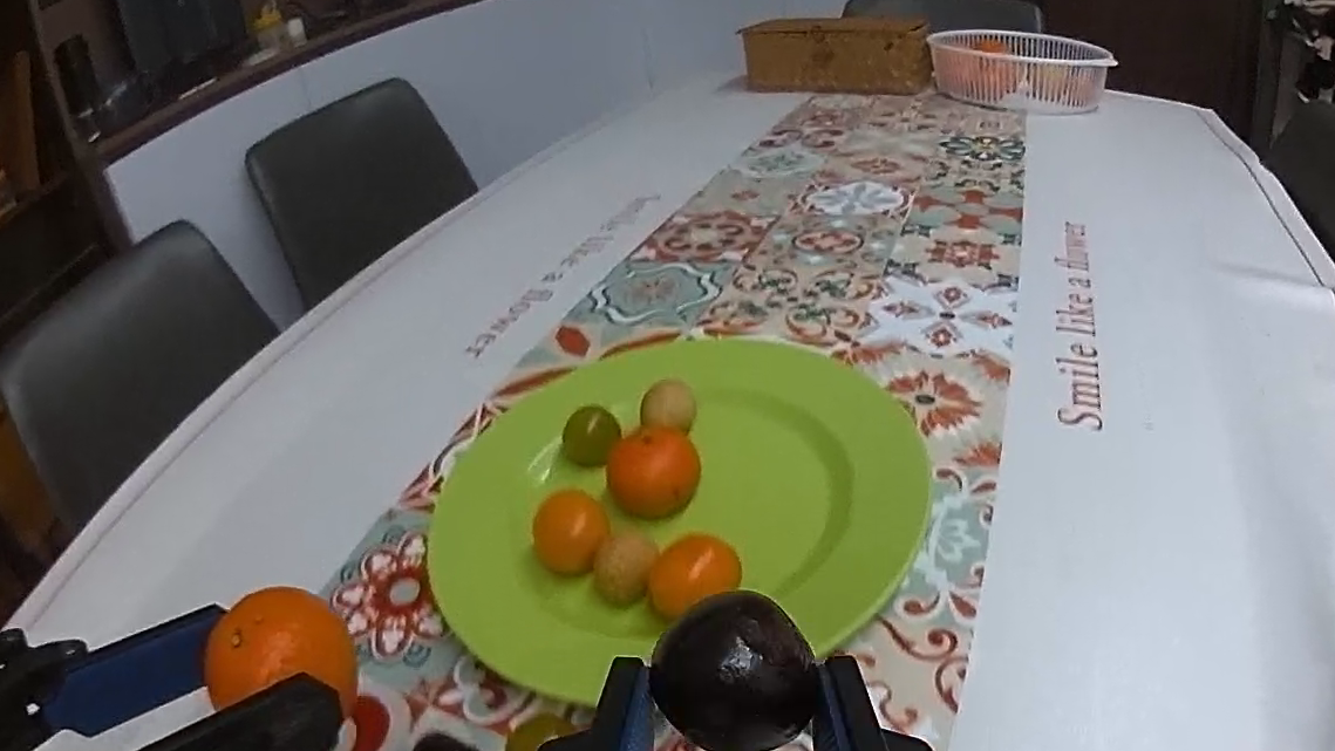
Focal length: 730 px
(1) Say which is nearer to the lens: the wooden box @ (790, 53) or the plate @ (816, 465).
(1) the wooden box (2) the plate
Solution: 2
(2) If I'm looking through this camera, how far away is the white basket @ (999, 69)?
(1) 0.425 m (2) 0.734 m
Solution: 2
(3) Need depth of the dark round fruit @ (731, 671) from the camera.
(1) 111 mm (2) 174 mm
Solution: 1
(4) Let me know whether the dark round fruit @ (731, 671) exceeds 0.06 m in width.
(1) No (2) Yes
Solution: 1
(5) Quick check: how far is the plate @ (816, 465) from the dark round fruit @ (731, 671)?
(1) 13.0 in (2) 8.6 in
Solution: 2
